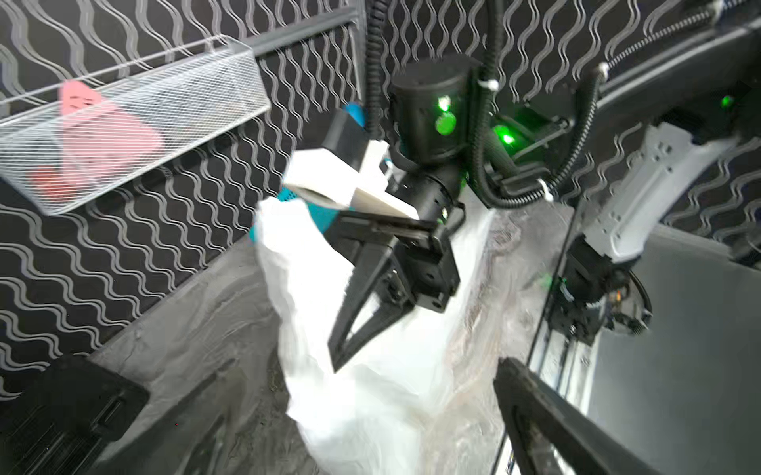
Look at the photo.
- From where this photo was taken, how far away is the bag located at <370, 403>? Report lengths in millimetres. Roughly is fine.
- About 179 millimeters from the camera.
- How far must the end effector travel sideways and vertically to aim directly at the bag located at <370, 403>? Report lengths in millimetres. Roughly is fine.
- Translate 3 millimeters left and 94 millimeters down.
